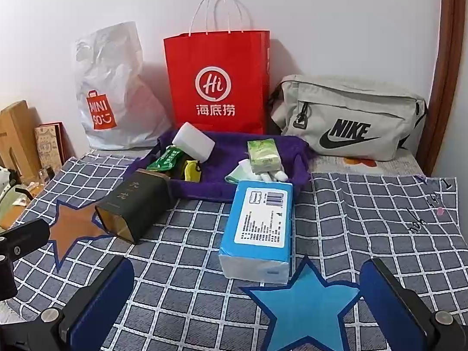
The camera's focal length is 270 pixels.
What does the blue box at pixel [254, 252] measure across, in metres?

0.088 m

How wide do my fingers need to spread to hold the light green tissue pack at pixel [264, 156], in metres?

0.055 m

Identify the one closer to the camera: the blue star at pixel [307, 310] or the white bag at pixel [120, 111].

the blue star

